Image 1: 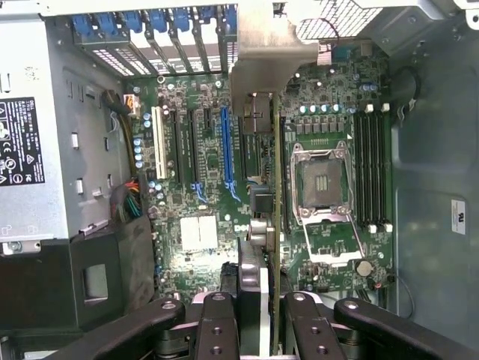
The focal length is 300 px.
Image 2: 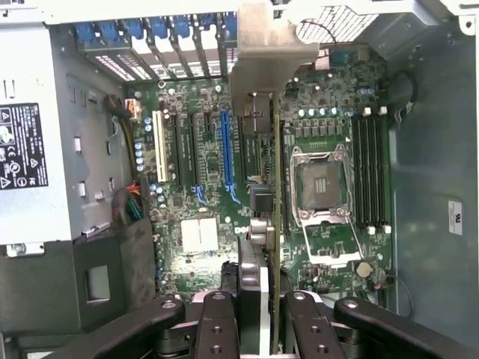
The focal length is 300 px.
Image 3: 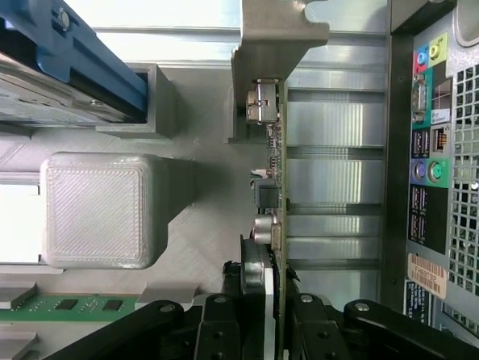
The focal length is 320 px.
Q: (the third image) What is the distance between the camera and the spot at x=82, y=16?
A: Close to 21.5 cm.
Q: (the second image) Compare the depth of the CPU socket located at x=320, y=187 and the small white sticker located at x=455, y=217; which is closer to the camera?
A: It's the small white sticker.
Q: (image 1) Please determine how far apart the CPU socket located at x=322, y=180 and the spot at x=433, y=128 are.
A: About 13.0 cm, straight-line.
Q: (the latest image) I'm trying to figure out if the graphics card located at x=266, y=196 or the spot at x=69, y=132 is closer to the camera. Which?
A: The nearer one is the graphics card located at x=266, y=196.
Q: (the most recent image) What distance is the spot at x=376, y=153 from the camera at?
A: Around 22.0 cm.
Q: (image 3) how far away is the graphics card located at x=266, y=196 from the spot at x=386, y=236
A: About 12.1 cm, straight-line.
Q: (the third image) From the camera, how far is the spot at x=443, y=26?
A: Close to 17.2 cm.
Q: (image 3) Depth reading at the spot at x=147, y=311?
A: Somewhere near 9.9 cm.
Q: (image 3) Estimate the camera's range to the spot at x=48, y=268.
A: Somewhere near 20.2 cm.
